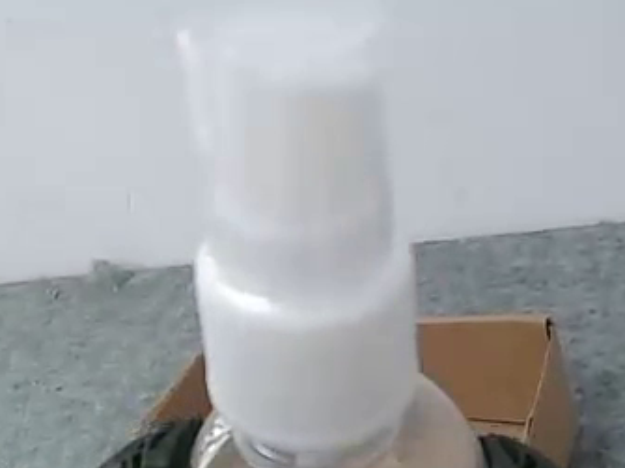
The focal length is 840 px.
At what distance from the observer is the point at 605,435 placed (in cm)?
34.4

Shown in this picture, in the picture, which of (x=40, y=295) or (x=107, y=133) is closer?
(x=107, y=133)

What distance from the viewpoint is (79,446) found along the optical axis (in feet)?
1.51

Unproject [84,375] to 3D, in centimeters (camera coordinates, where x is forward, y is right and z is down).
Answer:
(52.8, -14.2, 8.9)

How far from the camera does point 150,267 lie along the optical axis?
64.6 cm

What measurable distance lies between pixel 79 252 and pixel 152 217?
0.277ft

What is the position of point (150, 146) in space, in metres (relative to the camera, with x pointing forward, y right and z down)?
(0.593, -0.112, -0.060)

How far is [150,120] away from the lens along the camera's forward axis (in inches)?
22.88

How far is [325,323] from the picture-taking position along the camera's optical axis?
9.2cm

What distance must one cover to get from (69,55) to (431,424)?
1.704 feet

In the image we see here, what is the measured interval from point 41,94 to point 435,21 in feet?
0.94

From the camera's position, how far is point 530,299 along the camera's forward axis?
447 millimetres

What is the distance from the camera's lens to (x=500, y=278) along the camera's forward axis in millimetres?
474

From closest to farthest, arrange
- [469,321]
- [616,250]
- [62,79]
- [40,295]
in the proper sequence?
[469,321] → [616,250] → [62,79] → [40,295]

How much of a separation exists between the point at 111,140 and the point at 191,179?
0.06 m

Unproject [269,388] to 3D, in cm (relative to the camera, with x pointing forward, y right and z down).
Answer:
(9.5, -0.5, 1.8)

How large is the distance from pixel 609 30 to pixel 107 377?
0.35 metres

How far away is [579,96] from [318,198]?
1.358 ft

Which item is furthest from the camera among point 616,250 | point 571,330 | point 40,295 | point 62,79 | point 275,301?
point 40,295

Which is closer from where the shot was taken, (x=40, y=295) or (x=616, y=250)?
(x=616, y=250)

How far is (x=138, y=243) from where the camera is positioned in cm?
64.5

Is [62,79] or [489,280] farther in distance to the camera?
[62,79]

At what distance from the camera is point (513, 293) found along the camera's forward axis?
45.6 centimetres
